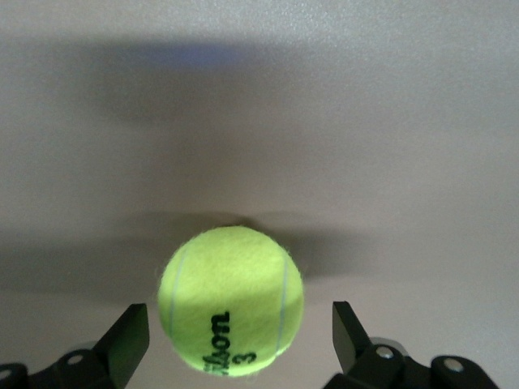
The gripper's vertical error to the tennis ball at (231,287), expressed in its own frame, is 2.7 cm up.
